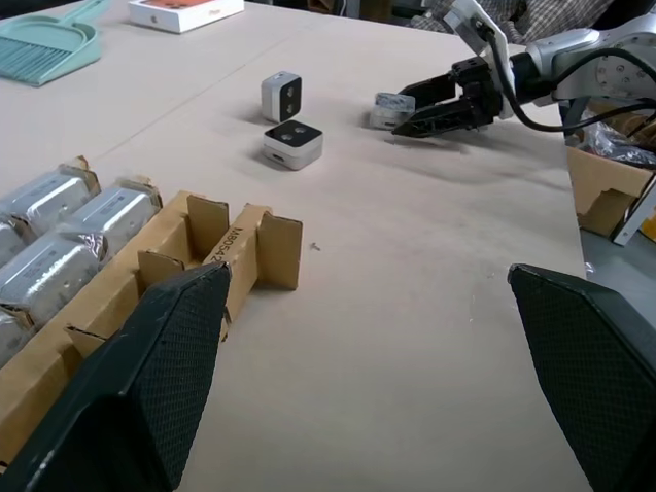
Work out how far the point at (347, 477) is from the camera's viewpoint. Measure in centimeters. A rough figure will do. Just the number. 17
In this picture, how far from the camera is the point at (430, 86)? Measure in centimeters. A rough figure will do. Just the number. 43
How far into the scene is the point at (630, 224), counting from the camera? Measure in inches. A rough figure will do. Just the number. 57
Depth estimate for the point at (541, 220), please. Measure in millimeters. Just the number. 314
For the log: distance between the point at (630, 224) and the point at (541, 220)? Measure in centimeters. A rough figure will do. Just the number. 146
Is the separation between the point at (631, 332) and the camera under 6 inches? Yep.
